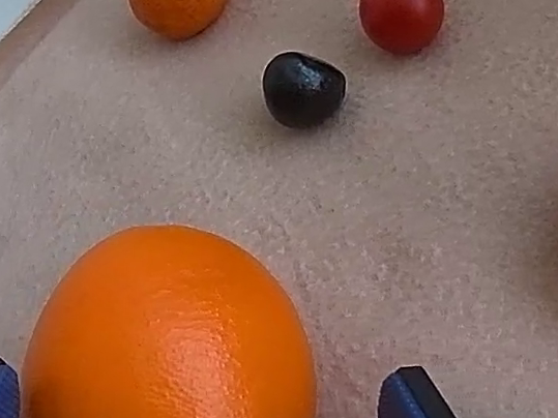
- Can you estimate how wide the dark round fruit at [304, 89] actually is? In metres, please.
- 0.023 m
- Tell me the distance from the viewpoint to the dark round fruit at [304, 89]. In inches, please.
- 6.8 in
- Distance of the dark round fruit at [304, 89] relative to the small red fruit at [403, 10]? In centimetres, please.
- 3.7 cm
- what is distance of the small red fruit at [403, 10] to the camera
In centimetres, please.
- 16.6 cm
